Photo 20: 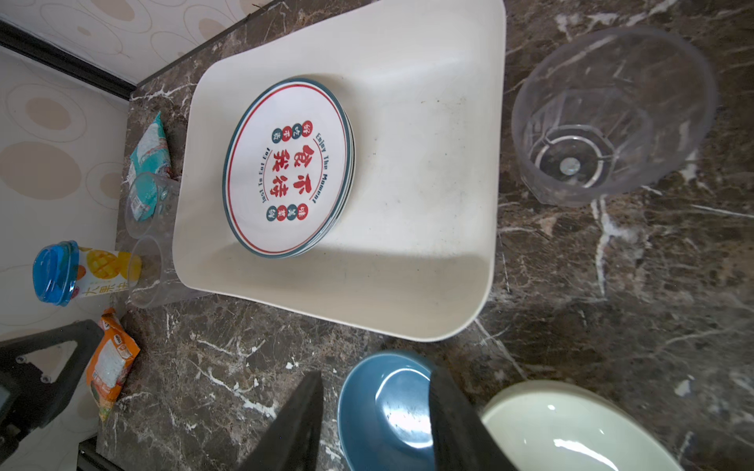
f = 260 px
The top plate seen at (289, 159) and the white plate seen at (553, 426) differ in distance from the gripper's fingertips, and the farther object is the top plate.
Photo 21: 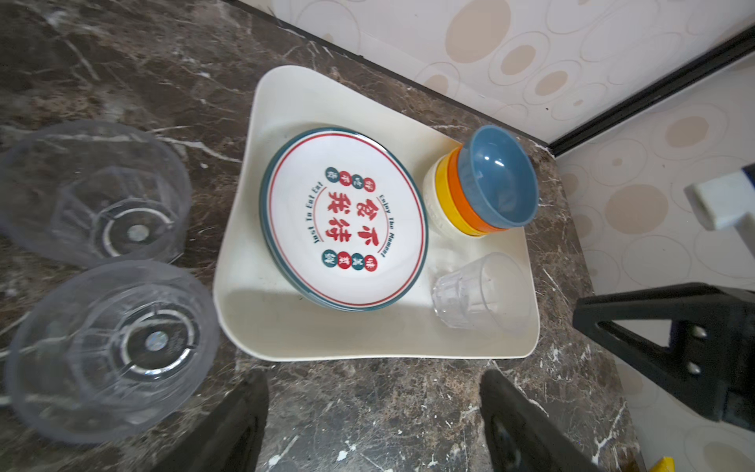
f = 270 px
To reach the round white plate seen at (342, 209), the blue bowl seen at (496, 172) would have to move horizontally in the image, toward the left.
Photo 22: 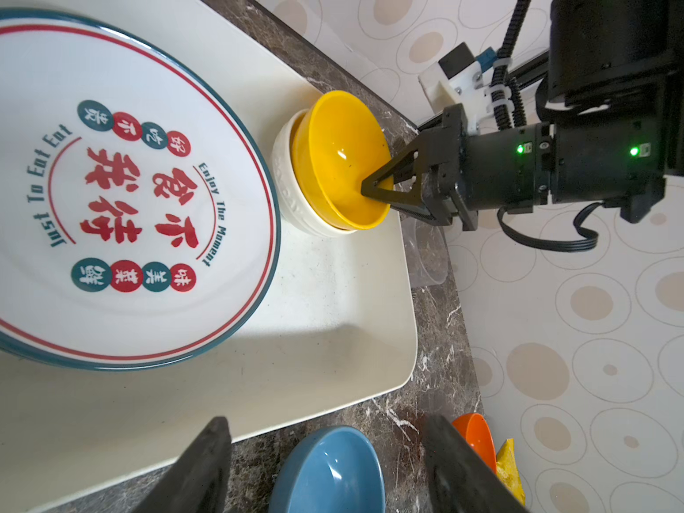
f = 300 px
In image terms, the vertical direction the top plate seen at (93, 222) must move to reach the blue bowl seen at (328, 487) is down.
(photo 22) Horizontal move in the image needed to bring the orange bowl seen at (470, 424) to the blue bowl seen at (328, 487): left.
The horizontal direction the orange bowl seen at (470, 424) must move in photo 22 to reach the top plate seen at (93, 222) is left.
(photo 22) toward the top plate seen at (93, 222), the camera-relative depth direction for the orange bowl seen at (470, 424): closer
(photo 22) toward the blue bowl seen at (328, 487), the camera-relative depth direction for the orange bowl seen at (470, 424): closer
